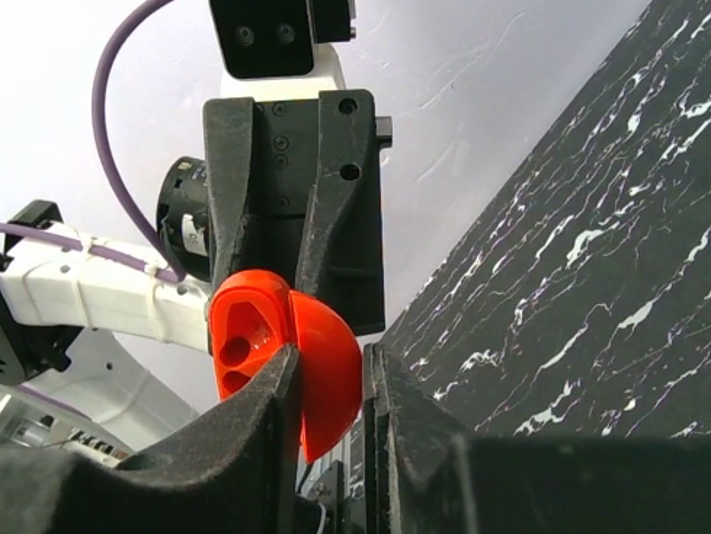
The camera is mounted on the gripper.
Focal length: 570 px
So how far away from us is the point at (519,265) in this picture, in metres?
About 0.574 m.

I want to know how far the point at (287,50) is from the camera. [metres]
About 0.257 m.

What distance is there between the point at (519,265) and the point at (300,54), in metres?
About 0.380 m.

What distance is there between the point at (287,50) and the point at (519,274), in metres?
About 0.375 m.

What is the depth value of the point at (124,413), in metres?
About 0.495 m.

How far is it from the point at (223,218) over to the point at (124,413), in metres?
About 0.354 m.

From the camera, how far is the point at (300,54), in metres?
About 0.259 m.

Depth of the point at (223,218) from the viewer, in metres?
About 0.211 m.

